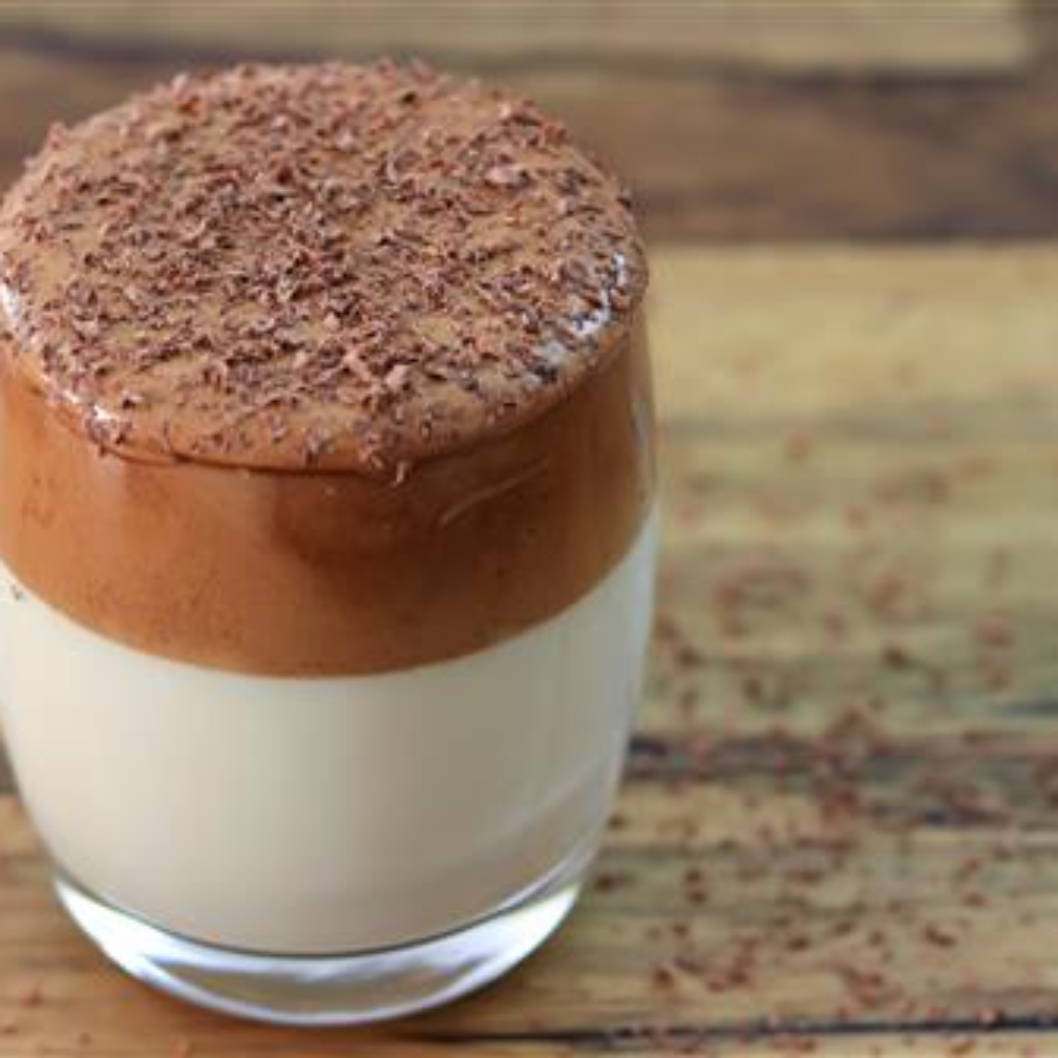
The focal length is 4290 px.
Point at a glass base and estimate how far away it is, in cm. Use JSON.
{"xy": [322, 971], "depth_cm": 51.8}
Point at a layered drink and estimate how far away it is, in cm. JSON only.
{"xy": [313, 527], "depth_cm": 46.7}
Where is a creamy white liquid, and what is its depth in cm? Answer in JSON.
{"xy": [319, 769], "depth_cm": 48.7}
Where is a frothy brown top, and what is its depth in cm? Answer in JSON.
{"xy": [310, 266], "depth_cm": 48.3}
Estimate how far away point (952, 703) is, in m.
0.577
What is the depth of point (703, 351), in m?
0.639
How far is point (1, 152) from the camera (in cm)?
68.8
